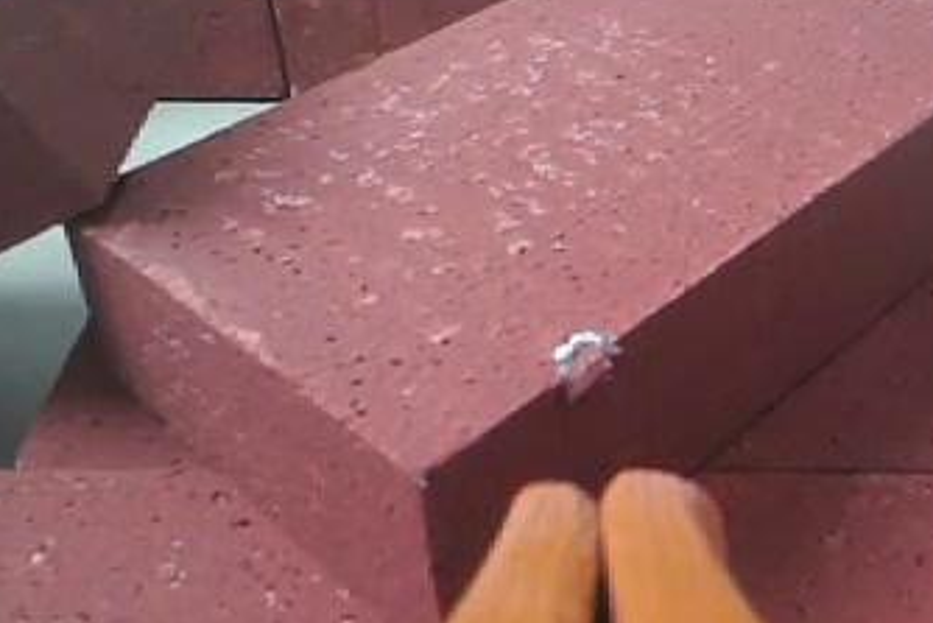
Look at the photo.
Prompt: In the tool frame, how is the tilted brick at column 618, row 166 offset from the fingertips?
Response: 0.4 cm to the right, 2.1 cm down and 18.1 cm forward.

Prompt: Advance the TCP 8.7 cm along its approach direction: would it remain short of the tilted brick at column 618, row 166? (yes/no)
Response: Yes.

